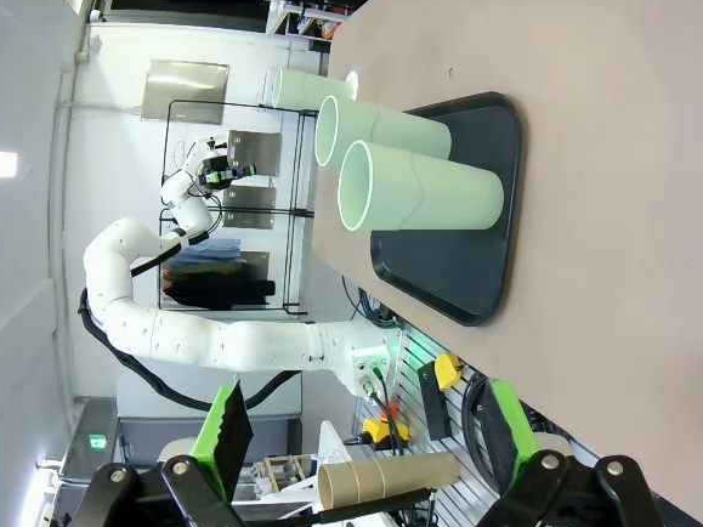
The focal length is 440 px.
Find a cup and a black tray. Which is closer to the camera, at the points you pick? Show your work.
Cup: at (392, 188), depth ≈ 38.5 cm
Black tray: at (452, 270), depth ≈ 53.6 cm
Comparison: 38.5 < 53.6
Closer to the camera: cup
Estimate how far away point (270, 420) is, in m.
4.86
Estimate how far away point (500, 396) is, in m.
0.12
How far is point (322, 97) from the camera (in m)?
0.85
